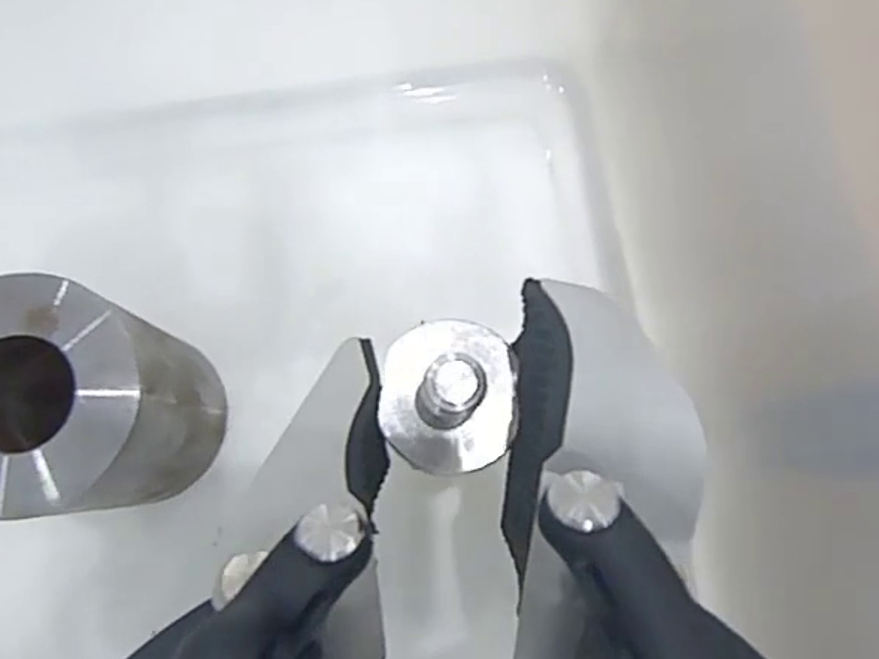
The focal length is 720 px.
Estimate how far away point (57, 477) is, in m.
0.104
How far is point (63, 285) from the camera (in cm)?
10.8
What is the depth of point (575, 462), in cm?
9.7
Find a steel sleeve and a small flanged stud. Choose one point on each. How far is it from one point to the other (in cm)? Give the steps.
Steel sleeve: at (51, 412), depth ≈ 11.2 cm
Small flanged stud: at (448, 400), depth ≈ 11.4 cm
Offset across the image ≈ 6.3 cm
Depth offset = 11.4 - 11.2 = 0.2 cm
Total distance = √(offset across the image² + depth offset²) = √(6.3² + 0.2²) = 6.3 cm
